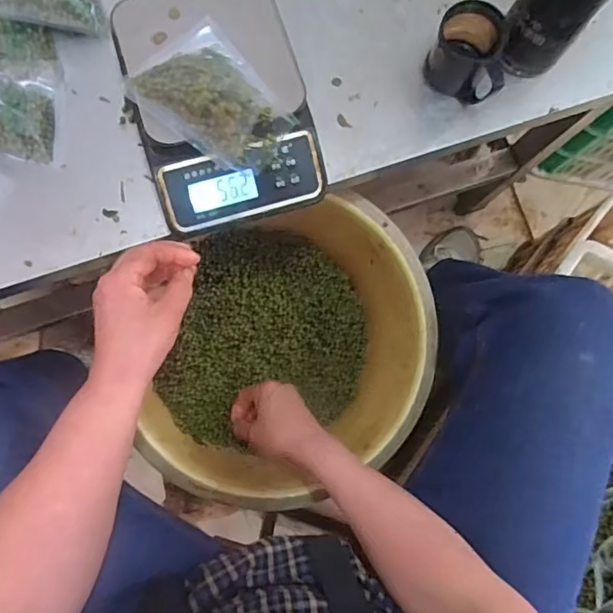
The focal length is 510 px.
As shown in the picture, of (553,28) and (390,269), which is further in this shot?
(390,269)

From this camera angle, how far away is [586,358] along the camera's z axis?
0.436 meters

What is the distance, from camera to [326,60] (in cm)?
53.6

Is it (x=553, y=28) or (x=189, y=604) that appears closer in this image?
(x=189, y=604)

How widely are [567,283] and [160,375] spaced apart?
454mm

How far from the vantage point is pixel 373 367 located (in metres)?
0.695

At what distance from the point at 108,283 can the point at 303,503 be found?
33.1 centimetres

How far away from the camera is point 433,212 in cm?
104.1

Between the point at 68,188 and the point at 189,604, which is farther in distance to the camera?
the point at 68,188

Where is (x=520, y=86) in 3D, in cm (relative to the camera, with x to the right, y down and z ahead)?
(21.3, -22.0, 54.7)

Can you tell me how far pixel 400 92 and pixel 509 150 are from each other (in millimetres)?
337

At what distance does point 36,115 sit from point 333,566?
0.485 metres

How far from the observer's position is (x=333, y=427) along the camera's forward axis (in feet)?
2.257

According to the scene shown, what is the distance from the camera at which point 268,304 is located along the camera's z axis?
65.7 centimetres

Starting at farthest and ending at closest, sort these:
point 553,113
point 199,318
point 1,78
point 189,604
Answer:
point 199,318 → point 553,113 → point 1,78 → point 189,604

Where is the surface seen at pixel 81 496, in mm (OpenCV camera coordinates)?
(-163, 138, 353)

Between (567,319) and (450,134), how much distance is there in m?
0.207

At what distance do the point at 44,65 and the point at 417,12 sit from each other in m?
0.376

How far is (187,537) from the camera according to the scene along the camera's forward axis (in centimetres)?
46.5

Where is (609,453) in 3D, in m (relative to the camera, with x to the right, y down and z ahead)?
(0.261, 0.129, 0.457)

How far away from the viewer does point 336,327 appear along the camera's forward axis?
0.700 metres

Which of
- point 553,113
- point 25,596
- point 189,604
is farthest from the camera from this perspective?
point 553,113

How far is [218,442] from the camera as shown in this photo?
642 mm
